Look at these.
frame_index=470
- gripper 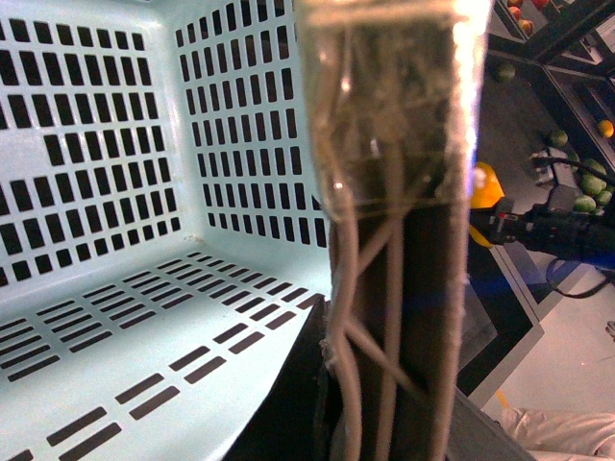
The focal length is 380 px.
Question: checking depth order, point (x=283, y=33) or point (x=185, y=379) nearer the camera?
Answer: point (x=185, y=379)

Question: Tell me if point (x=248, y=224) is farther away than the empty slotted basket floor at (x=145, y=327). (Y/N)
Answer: Y

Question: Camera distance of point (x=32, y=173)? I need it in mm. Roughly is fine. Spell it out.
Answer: two hundred fifty-five millimetres

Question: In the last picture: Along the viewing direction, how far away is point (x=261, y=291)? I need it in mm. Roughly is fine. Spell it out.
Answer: two hundred seventy-six millimetres

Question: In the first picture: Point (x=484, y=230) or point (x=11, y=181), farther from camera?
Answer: point (x=484, y=230)

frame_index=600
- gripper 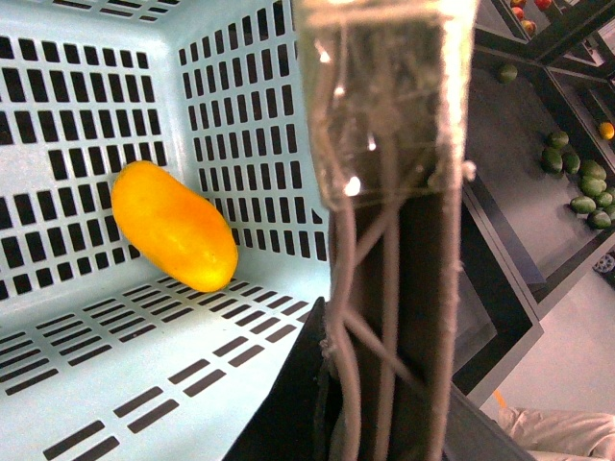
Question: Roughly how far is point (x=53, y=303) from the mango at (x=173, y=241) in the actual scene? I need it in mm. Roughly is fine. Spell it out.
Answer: ninety-eight millimetres

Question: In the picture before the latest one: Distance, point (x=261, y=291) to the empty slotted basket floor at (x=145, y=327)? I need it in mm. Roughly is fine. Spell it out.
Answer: eighty millimetres

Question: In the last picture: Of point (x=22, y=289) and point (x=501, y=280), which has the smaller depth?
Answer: point (x=22, y=289)

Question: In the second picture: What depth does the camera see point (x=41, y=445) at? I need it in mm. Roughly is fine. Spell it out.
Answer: one hundred seventy-five millimetres

